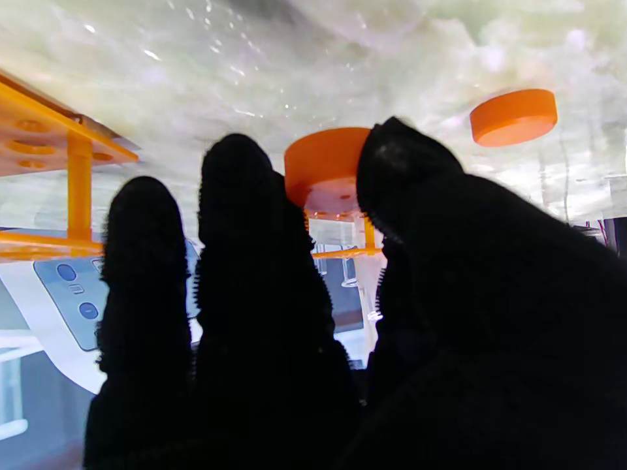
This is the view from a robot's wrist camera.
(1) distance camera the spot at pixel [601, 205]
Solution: 500 mm
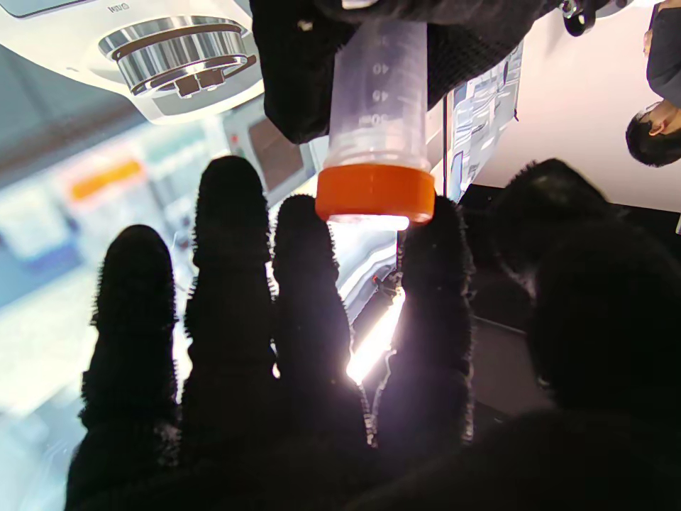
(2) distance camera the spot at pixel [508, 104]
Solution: 2714 mm
